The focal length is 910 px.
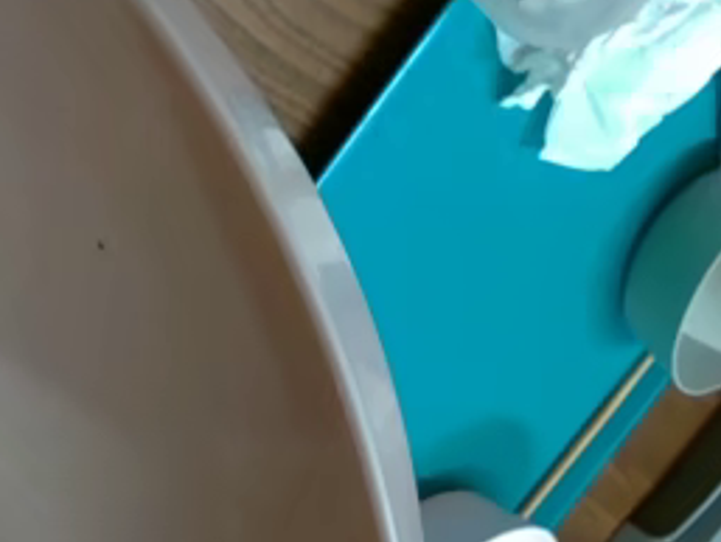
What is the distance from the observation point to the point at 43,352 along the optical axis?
0.129 m

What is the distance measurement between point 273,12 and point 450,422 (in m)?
0.222

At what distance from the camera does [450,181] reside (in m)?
0.348

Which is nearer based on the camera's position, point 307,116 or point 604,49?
point 307,116

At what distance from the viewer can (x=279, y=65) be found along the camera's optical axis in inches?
11.18

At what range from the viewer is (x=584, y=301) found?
0.445m

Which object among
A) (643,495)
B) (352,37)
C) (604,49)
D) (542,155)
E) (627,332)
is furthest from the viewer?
(643,495)

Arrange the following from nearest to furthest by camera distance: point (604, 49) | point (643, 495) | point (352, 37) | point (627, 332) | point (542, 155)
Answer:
point (352, 37), point (604, 49), point (542, 155), point (627, 332), point (643, 495)

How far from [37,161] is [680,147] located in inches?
14.45

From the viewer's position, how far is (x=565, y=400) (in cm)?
48.1

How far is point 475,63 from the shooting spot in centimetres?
32.6

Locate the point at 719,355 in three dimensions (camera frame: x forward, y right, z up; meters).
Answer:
(0.473, 0.191, -0.045)

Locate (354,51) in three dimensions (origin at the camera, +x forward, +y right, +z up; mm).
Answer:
(298, -1, 70)

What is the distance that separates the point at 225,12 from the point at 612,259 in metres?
0.247

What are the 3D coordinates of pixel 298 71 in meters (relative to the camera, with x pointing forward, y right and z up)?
(0.289, -0.019, 0.061)

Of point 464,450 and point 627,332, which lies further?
point 627,332

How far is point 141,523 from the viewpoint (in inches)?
5.01

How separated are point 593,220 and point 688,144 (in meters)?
0.063

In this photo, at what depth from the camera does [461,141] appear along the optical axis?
34.0 cm

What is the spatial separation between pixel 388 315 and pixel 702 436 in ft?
1.144

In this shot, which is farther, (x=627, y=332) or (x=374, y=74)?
(x=627, y=332)

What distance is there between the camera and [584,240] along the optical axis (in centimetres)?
41.8

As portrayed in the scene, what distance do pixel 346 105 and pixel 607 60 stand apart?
0.103 meters
